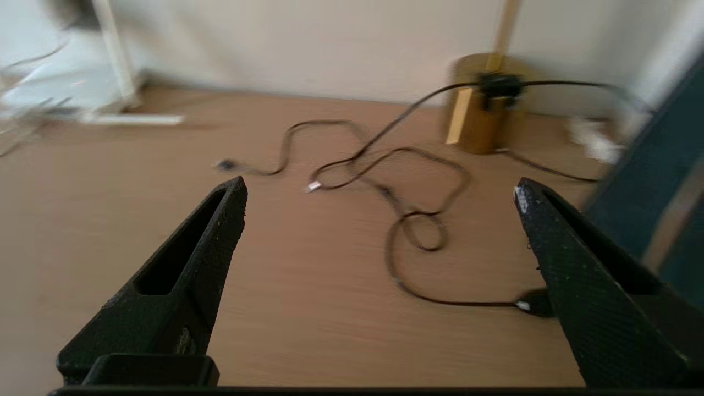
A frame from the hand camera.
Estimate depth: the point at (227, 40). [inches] About 23.3 inches from the camera.
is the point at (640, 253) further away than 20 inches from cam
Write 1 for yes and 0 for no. 0
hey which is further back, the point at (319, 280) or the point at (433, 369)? My answer is the point at (319, 280).
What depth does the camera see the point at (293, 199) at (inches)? About 19.6 inches.
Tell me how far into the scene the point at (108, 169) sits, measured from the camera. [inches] Approximately 21.3 inches.
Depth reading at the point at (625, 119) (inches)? That's 22.0 inches.
